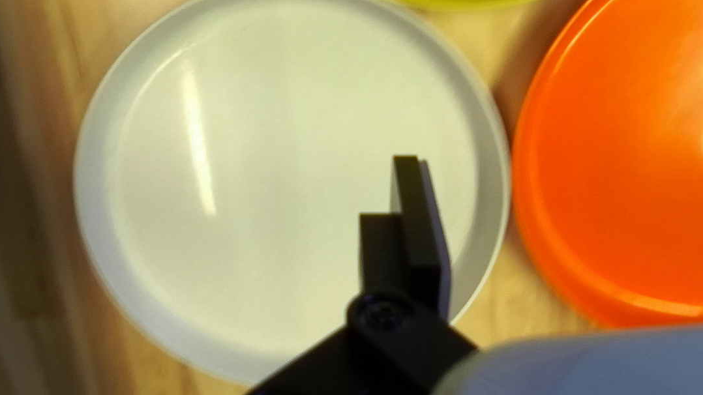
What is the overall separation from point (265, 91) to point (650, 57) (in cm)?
21.7

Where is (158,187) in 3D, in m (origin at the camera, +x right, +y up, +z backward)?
(-0.118, 0.006, -0.421)

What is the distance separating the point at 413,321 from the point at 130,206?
35.4 cm

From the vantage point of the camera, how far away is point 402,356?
9.6 cm

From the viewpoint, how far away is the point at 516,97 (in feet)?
1.321

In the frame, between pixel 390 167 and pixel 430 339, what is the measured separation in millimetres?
319

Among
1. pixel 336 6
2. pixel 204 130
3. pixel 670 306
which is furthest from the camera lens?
pixel 670 306

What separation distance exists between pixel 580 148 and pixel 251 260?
0.691ft

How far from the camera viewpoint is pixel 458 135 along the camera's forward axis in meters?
0.407

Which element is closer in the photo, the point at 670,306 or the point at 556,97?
the point at 556,97

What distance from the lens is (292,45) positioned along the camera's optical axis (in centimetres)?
39.0

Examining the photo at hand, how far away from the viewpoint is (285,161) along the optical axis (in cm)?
41.5

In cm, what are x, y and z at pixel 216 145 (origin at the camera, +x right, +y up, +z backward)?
(-8.0, 3.1, -41.1)

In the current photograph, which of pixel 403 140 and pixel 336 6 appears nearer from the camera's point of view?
pixel 336 6

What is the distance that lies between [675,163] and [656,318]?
3.94 inches

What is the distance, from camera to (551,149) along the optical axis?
0.410 metres

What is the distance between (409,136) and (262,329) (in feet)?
0.527

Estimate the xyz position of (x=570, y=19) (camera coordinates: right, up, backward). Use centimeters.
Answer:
(11.4, 9.3, -36.3)

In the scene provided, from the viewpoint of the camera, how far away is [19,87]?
15.84 inches

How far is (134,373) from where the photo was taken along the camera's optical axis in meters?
0.475

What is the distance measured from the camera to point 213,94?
1.312 feet

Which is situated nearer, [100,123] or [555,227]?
[100,123]

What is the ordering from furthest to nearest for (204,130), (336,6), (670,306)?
(670,306) > (204,130) > (336,6)
